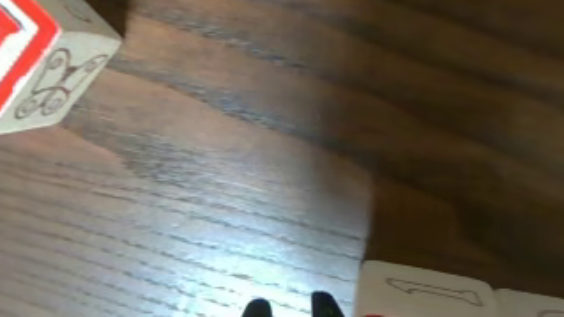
> depth from camera for the spot at column 483, row 245
Approx. 13 centimetres
> need distance the spot at column 243, row 209 to the spot at column 237, row 61
Approx. 3 centimetres
> Estimate the distance that separates the spot at column 137, row 158 and the spot at column 131, row 296.
Approx. 4 centimetres
> In this image, is the spot at column 137, row 158 over 30 centimetres away from the camera?
No
> How far is the spot at column 379, row 87 from where the picture was taken?
Approx. 13 centimetres
